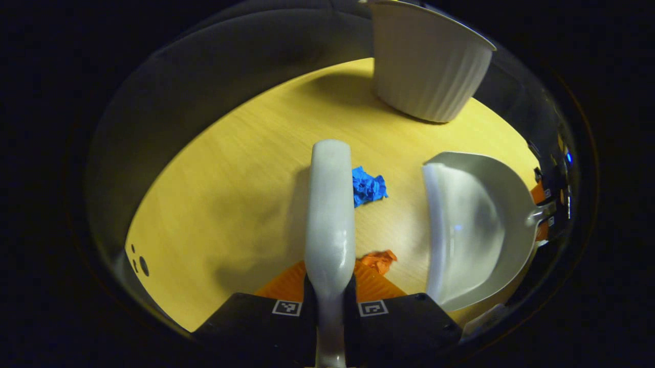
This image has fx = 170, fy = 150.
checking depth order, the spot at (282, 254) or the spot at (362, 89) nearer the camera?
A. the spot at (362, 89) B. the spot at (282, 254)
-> B.
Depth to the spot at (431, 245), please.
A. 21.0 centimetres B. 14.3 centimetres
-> B.
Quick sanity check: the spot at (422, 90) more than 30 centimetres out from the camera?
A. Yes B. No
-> B.
